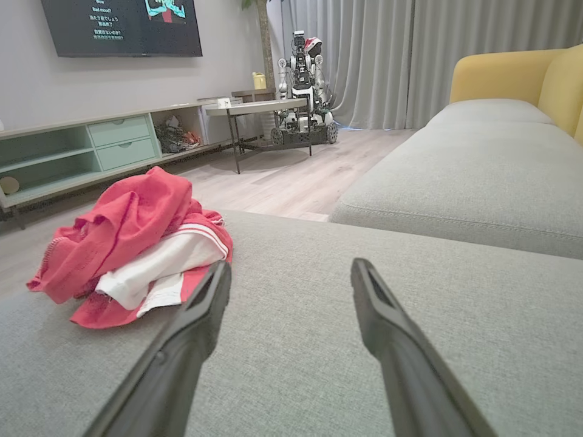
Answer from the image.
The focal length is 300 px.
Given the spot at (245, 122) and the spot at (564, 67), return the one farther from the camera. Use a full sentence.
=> Comparing the spot at (245, 122) with the spot at (564, 67), the object at greater depth is the spot at (245, 122).
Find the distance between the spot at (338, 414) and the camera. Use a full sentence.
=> The spot at (338, 414) has a depth from the camera of 0.18 m.
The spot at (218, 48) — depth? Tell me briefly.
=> The depth at the spot at (218, 48) is 2.79 m.
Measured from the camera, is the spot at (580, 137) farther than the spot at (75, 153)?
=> no
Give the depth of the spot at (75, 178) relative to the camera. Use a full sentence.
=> Looking through the camera, the spot at (75, 178) is about 1.84 m away.
